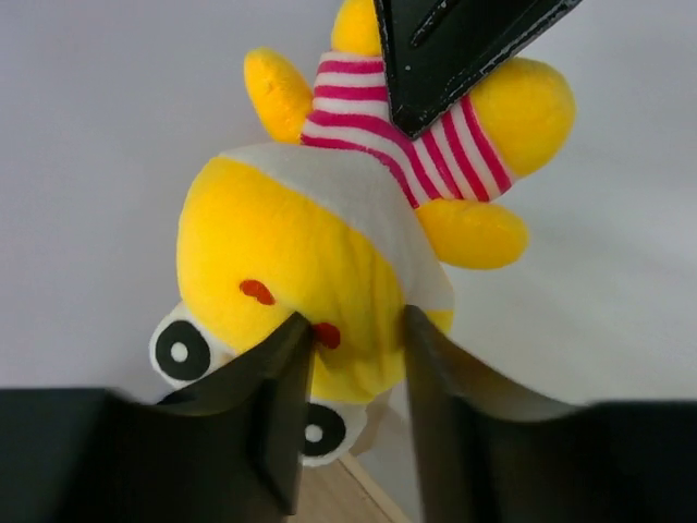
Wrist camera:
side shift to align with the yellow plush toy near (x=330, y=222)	0.8 centimeters to the left
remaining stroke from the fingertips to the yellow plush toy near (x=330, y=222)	1.2 centimeters
